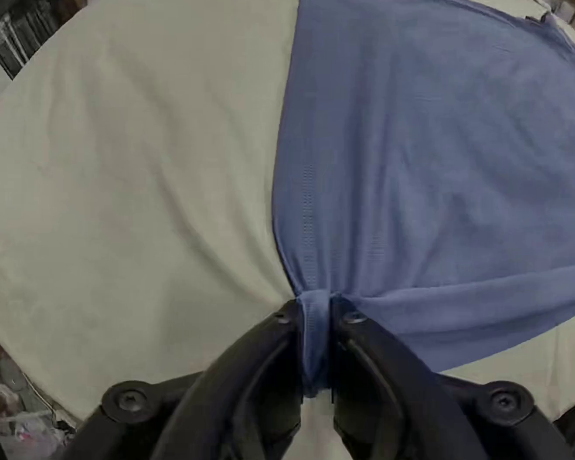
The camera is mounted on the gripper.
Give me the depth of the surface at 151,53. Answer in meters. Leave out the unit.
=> 0.188
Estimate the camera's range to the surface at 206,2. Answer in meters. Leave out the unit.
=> 0.227
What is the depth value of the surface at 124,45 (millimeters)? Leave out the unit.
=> 206
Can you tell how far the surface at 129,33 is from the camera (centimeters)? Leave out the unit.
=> 21.9
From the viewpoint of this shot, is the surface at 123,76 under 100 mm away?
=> nope
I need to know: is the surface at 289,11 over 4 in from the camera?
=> yep
